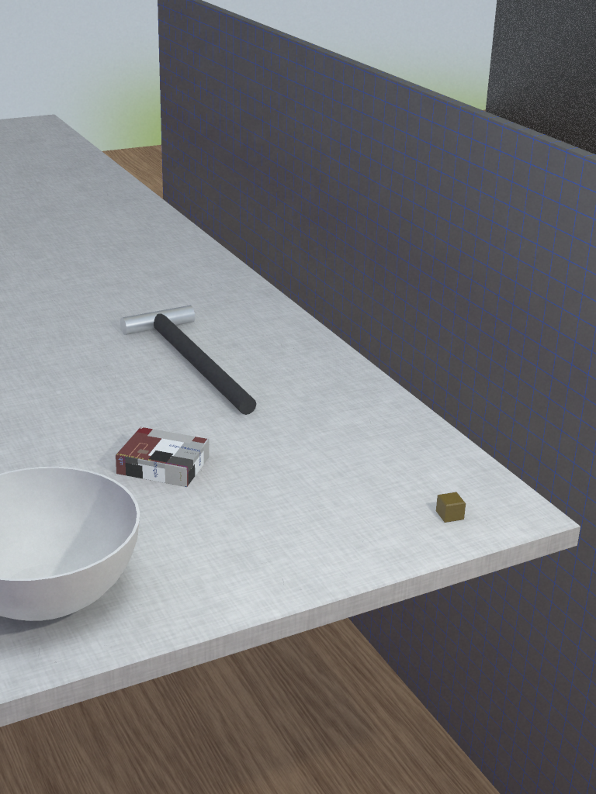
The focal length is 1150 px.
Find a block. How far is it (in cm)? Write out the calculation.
Location: (450, 507)
Edge pixels: (436, 507), (465, 507)
Span in the image = 465 - 436 = 29 px
Actual span: about 3.2 cm
Distance = focal length * actual span / span in the image = 1150 * 3.2 / 29 = 126.9 cm
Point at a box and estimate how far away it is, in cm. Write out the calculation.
Location: (162, 457)
Edge pixels: (120, 449), (203, 464)
Span in the image = sqrt((203 - 120)^2 + (464 - 449)^2) = 84 px
Actual span: about 9.9 cm
Distance = focal length * actual span / span in the image = 1150 * 9.9 / 84 = 135.5 cm
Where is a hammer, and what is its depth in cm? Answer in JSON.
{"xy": [189, 350], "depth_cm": 162.3}
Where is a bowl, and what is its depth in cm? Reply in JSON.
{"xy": [61, 540], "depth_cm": 121.6}
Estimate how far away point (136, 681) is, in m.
1.089
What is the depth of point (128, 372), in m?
1.608
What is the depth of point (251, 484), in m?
1.358
